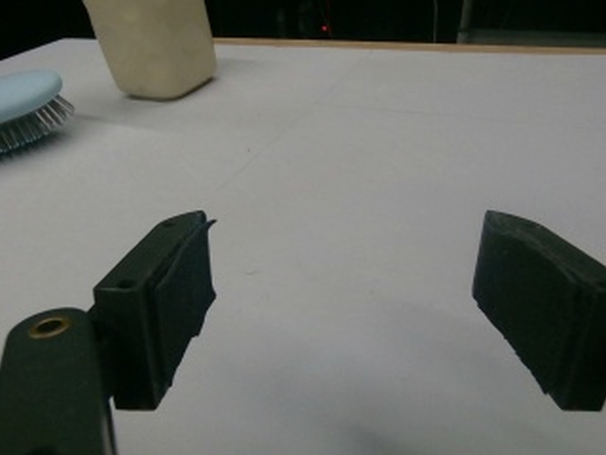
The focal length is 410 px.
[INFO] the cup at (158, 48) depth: 34 centimeters
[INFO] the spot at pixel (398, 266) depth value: 18 centimeters
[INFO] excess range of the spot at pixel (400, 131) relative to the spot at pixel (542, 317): 21 centimeters
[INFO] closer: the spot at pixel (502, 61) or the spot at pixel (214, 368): the spot at pixel (214, 368)
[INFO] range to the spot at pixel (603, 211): 20 centimeters
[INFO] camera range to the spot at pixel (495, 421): 13 centimeters
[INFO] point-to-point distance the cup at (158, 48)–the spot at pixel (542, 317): 36 centimeters
